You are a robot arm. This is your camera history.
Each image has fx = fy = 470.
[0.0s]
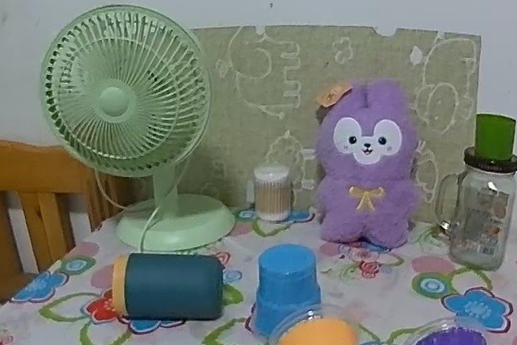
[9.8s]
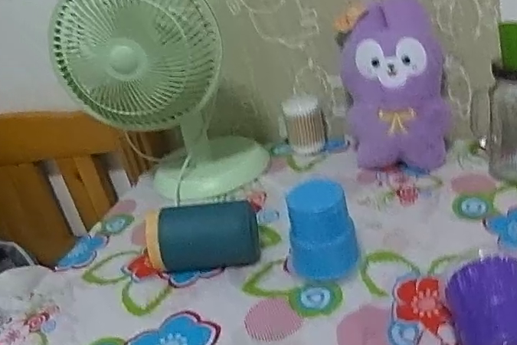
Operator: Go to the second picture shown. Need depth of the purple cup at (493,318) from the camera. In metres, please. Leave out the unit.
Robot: 0.272
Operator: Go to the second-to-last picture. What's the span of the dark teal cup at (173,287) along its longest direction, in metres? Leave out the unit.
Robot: 0.114
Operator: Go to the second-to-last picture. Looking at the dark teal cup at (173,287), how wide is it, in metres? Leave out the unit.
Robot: 0.070
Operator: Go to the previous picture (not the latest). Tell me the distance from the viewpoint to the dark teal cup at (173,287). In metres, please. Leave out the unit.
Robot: 0.474
